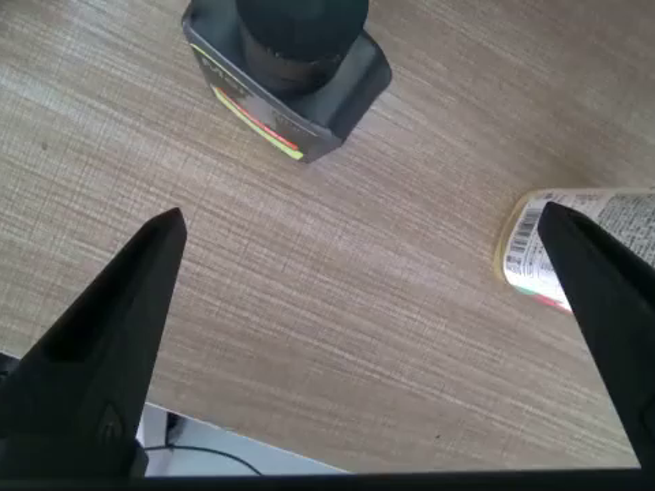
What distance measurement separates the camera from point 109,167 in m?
0.238

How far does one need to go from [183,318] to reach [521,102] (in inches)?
9.59

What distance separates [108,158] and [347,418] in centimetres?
20.5

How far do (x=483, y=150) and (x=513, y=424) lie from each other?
0.600 ft

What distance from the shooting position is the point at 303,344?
0.268m

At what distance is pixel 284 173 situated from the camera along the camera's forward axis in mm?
256

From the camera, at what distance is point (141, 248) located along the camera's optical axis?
0.099 meters

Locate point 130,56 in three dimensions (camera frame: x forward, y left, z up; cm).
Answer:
(23.5, 10.5, 10.1)

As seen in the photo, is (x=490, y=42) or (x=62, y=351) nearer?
(x=62, y=351)

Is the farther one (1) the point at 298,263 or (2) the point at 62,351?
(1) the point at 298,263

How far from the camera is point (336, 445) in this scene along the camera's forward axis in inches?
10.84

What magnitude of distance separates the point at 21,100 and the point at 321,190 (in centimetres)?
16.4

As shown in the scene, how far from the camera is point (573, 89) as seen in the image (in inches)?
11.27

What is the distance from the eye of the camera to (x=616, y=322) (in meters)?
0.091

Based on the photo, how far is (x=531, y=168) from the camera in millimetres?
283

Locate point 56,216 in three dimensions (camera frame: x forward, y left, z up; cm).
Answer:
(23.5, 14.4, 1.6)

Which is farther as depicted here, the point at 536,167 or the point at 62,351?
the point at 536,167
